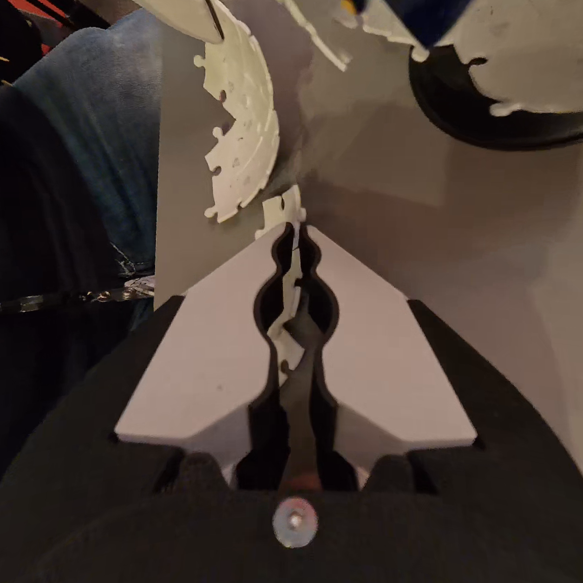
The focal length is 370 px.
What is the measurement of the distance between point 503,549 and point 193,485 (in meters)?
0.043

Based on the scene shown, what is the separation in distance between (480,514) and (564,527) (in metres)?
0.011

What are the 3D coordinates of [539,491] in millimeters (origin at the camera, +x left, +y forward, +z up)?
(-38, 59, -30)

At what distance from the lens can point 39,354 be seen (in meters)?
0.228

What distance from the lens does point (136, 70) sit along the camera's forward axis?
314 mm

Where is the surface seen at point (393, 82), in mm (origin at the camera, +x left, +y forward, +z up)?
(-43, 149, 87)

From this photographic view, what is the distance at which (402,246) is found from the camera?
0.457ft

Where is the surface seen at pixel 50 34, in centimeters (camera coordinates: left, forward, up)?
(108.0, 160.0, 115.7)

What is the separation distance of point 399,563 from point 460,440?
0.025 meters

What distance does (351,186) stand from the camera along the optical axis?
154 mm

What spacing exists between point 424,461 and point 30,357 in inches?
9.30

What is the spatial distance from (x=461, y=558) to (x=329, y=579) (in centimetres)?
1.7

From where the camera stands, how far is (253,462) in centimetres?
16.2

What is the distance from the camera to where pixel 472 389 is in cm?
7.4

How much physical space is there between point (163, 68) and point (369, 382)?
262 millimetres

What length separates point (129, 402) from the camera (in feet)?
0.232

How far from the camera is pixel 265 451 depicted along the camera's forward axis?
0.161m

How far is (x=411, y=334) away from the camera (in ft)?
0.281
